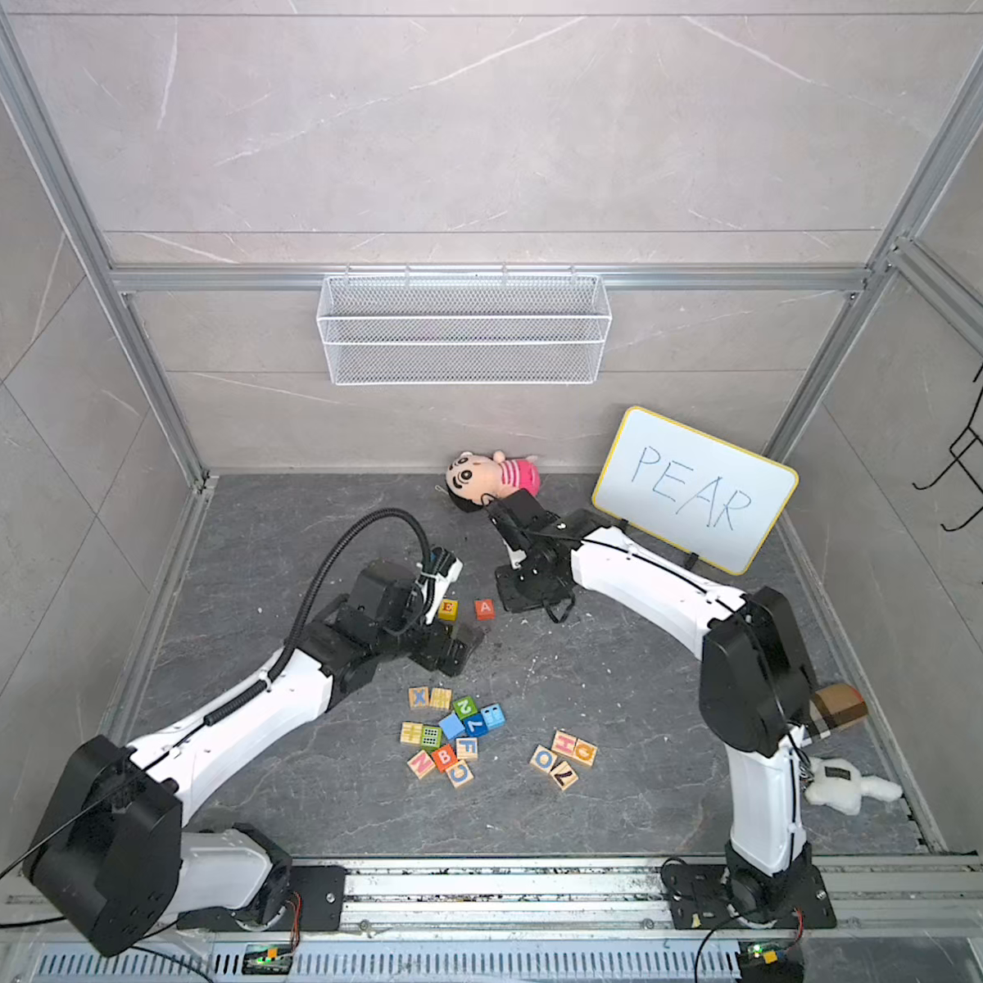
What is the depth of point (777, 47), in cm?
73.2
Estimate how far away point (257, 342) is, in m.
1.036
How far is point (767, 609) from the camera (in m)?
0.534
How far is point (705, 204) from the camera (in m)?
0.869
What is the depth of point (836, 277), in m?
0.938
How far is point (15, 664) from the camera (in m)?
0.774
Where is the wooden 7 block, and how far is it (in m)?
(563, 775), 0.837 m
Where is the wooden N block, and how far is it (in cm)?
(423, 763), 84.9 cm
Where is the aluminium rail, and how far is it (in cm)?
(873, 894), 76.8 cm
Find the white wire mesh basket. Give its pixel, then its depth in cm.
(369, 340), 95.5 cm
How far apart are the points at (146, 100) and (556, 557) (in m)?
0.778
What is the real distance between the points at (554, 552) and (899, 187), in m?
0.748
